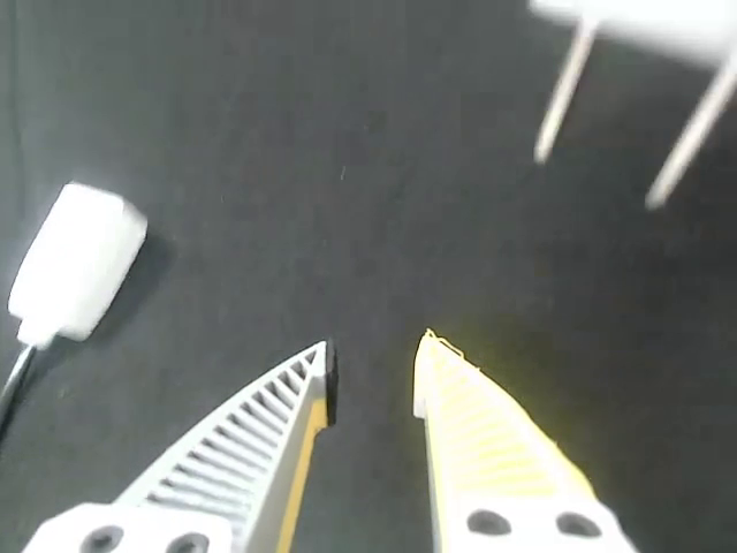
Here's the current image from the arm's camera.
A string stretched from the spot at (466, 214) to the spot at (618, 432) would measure 3.6 inches.
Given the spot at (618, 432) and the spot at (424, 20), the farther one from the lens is the spot at (424, 20).
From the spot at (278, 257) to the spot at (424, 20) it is 5.5 inches.
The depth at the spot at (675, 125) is 8.2 inches.
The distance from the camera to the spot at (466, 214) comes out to 8.0 inches.
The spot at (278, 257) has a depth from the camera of 8.2 inches.
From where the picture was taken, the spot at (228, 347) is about 7.6 inches away.
